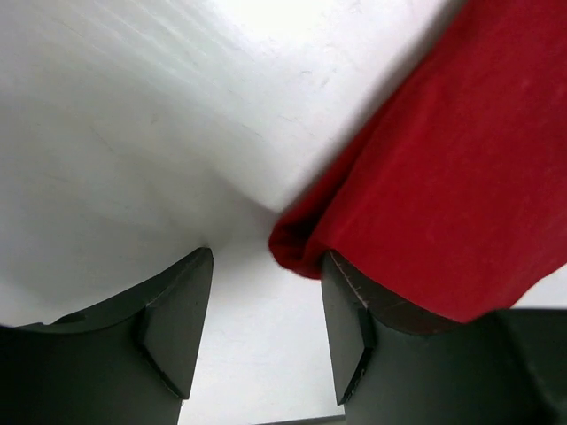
Query: Depth of the point at (209, 394) from the viewer?
Options: 68.3 cm | 40.3 cm | 23.8 cm
Result: 23.8 cm
Query: What's the distance to the point at (127, 65) from the camera position?
Options: 9.2 cm | 4.5 cm
Result: 9.2 cm
Query: Depth to the point at (545, 145), please.
Options: 7.7 cm | 16.7 cm
Result: 16.7 cm
Query: Compare the depth of the point at (201, 266) and the point at (42, 214). Which is farther?
Options: the point at (42, 214) | the point at (201, 266)
Result: the point at (201, 266)
Query: How far is the point at (94, 143) to the point at (545, 145)?
Options: 4.3 cm | 9.1 cm | 19.6 cm
Result: 19.6 cm
Query: What's the spatial distance between the point at (201, 266) and the point at (209, 394)?
Options: 9.7 cm | 37.1 cm | 15.2 cm | 23.7 cm
Result: 15.2 cm
Query: What's the z-distance of the point at (498, 221) from the camera?
Options: 9.2 cm | 19.3 cm | 13.3 cm
Result: 19.3 cm
